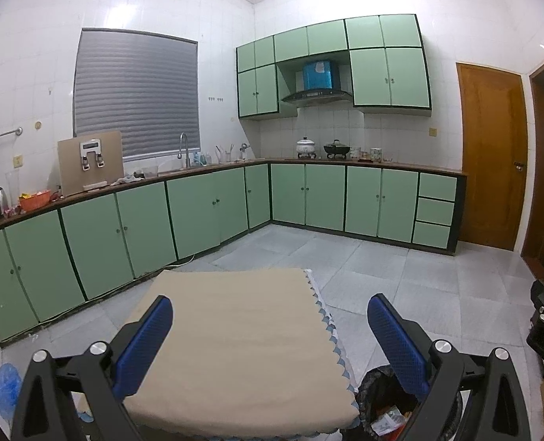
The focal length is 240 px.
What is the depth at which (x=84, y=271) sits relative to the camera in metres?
1.260

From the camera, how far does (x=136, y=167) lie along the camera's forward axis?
1.981 meters

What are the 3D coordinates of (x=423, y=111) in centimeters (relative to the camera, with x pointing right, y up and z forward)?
(145.9, 106.5, 184.0)

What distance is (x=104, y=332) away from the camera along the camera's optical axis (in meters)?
1.082

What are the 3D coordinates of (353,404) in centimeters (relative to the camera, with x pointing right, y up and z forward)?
(14.9, -33.2, 32.7)

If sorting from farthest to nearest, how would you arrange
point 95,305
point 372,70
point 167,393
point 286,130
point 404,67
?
point 286,130
point 372,70
point 404,67
point 95,305
point 167,393

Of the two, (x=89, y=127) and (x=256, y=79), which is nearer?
(x=89, y=127)

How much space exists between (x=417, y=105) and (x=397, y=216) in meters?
1.077

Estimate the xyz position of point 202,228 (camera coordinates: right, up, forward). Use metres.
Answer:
(-0.613, -0.068, 2.087)

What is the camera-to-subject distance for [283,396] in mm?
358

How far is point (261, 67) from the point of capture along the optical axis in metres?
2.536

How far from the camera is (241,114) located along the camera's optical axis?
2903 millimetres

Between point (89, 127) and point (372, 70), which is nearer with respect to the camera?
point (89, 127)

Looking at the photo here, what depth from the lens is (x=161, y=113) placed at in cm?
208.2

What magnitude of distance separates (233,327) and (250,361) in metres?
0.123

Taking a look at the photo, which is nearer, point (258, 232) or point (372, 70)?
point (372, 70)

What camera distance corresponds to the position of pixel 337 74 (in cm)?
238.7

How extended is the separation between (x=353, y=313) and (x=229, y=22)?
11.872ft

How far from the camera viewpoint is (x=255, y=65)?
2565 millimetres

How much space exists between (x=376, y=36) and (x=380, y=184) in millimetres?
1528

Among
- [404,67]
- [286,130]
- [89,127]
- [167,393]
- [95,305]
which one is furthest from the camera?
[286,130]

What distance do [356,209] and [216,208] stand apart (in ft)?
4.384

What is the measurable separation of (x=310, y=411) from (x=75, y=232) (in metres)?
1.623
